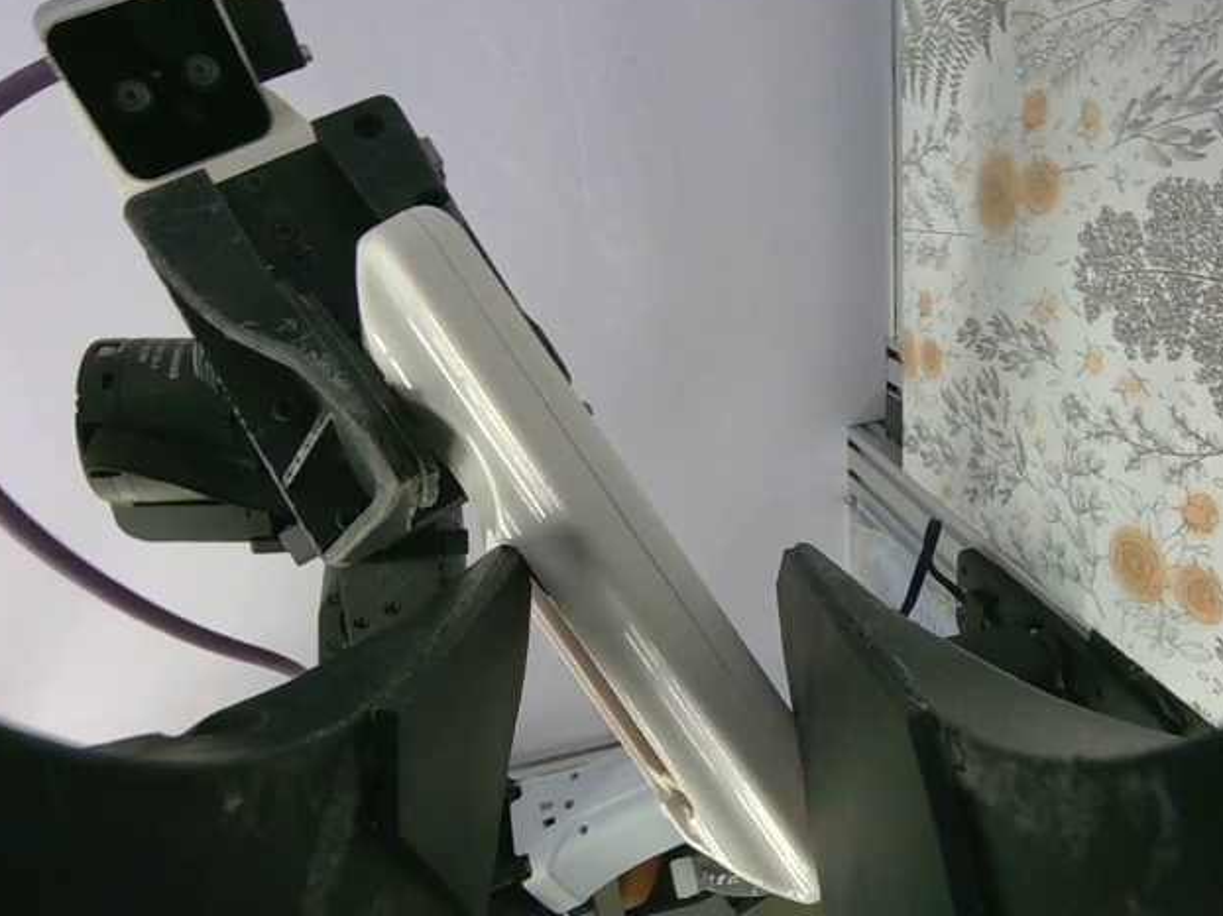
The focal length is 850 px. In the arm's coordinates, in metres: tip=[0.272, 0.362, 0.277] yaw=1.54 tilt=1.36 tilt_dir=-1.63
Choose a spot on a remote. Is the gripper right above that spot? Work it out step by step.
Remote: pixel (577, 514)
Where the gripper would land: right of the image
Offset right in the image ≈ 0.004 m
Offset up in the image ≈ 0.021 m
Image right, in the arm's axes = (cos(yaw), sin(yaw)) = (cos(1.54), sin(1.54)) = (0.031, 1.000)
Image up, in the arm's axes = (-sin(yaw), cos(yaw)) = (-1.000, 0.031)
Move = offset right * image right + offset up * image up = 0.004 * (0.031, 1.000) + 0.021 * (-1.000, 0.031) = (-0.021, 0.005) m
Target = tip + move = (0.272, 0.362) + (-0.021, 0.005) = (0.251, 0.367) m
Distance to move = sqrt((-0.021)^2 + 0.005^2) = 0.022 m
Lined up (within 0.02 m)? 0.022 >= 0.02, so no
